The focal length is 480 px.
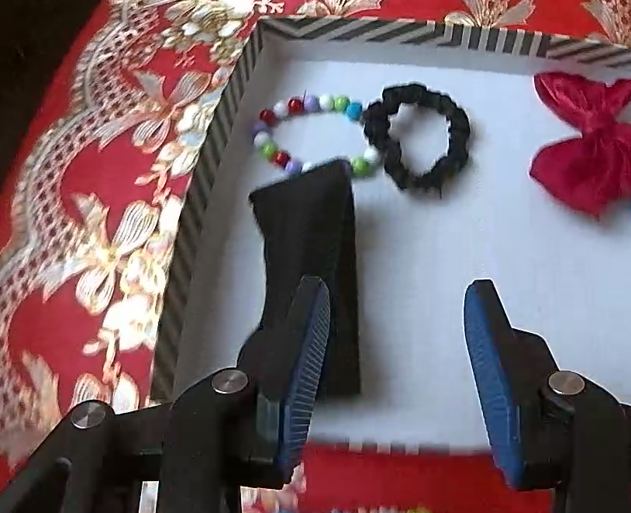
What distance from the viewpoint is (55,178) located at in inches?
11.19

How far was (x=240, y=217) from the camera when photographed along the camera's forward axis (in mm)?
250

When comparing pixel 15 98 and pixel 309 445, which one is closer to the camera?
pixel 309 445

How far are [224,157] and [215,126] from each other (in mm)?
18

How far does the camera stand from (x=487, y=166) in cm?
24.7

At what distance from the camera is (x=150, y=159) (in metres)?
0.280

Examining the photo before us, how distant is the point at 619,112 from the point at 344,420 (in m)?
0.225

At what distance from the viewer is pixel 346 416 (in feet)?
0.683

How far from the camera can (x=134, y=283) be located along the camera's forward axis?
0.249m

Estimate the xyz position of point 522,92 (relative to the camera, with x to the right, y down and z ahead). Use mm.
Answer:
(127, -100, 264)

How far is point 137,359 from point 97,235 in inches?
3.13

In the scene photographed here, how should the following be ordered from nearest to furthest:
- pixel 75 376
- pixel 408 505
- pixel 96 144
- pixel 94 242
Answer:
1. pixel 408 505
2. pixel 75 376
3. pixel 94 242
4. pixel 96 144

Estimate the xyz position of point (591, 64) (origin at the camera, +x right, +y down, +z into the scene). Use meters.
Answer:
(0.172, -0.118, 0.246)

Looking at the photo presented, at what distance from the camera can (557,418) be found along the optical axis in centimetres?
7.2

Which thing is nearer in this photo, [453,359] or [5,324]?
[453,359]

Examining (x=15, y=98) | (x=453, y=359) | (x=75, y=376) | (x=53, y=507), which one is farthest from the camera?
(x=15, y=98)

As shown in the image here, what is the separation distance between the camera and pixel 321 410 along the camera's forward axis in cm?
21.0

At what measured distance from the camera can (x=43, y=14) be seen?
0.418 metres

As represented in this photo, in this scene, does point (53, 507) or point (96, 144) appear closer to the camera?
point (53, 507)

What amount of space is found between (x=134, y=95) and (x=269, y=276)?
0.189 m

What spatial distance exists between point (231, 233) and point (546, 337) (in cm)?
16.5

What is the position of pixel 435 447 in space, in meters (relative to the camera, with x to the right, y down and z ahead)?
(0.049, 0.085, 0.194)

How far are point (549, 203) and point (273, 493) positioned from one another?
7.97 inches
